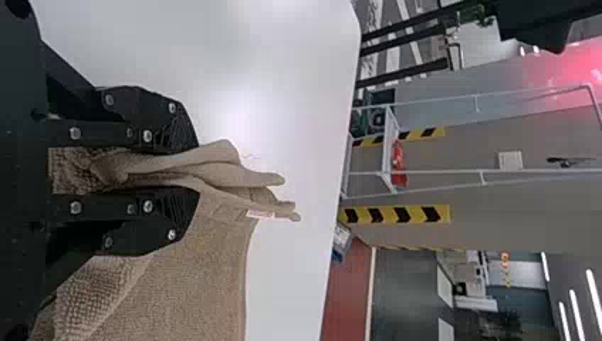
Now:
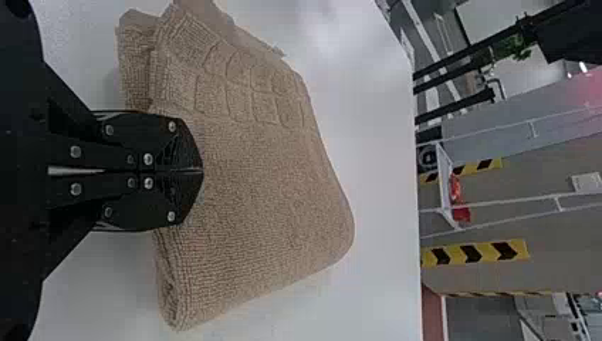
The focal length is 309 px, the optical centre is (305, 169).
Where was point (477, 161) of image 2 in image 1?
[422, 128]
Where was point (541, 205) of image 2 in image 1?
[468, 177]
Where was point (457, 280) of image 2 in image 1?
[388, 236]
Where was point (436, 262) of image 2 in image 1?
[371, 220]
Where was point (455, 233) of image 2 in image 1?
[390, 196]
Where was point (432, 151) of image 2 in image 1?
[383, 113]
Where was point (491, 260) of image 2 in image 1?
[418, 222]
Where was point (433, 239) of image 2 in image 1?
[369, 199]
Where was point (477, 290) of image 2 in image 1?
[404, 245]
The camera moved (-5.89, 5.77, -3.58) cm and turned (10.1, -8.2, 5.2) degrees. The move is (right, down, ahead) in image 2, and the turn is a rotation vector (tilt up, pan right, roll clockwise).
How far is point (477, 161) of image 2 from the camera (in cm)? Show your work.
Match in image 1: (422, 128)
Lens distortion: small
Without the rotation = (422, 128) rotated by (-10.1, 8.2, -5.2) degrees = (472, 169)
Disparity in y = 169 - 161 = 8 px, too small to triangulate
Estimated depth: about 225.4 cm
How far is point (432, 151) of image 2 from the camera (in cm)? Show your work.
Match in image 1: (383, 113)
Lens distortion: small
Without the rotation = (383, 113) rotated by (-10.1, 8.2, -5.2) degrees = (427, 158)
Disparity in y = 158 - 151 = 7 px, too small to triangulate
Estimated depth: about 257.9 cm
